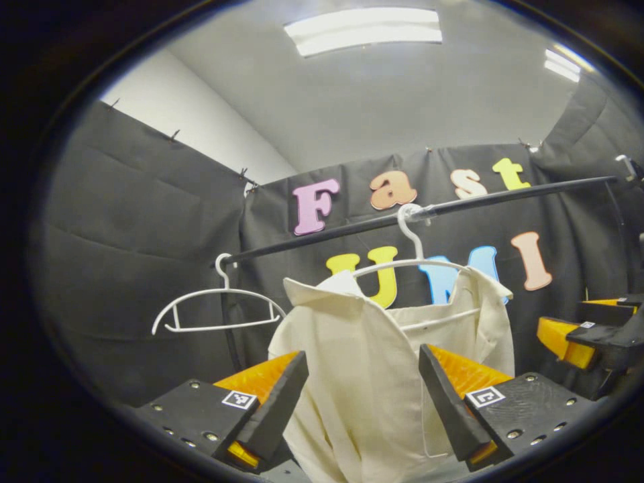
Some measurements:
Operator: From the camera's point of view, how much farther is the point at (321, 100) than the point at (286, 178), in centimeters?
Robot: 45 centimeters
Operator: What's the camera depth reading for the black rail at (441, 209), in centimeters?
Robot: 30 centimeters
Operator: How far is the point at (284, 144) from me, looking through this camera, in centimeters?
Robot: 256 centimeters
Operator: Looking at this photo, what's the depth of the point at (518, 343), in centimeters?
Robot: 49 centimeters
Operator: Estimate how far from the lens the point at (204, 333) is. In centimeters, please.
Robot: 79 centimeters
